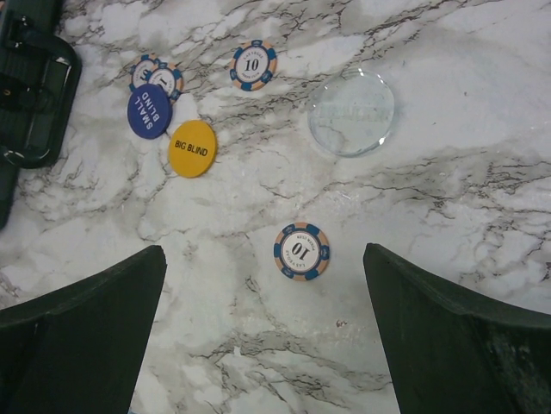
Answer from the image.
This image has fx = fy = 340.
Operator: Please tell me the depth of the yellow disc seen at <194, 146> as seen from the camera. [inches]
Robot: 10.9 inches.
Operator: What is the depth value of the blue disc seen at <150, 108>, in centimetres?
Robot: 29.5 centimetres.
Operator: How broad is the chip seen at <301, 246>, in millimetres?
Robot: 40 millimetres.
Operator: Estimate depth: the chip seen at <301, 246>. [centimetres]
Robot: 23.3 centimetres.
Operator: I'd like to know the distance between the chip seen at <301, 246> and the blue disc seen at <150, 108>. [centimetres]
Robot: 18.3 centimetres.
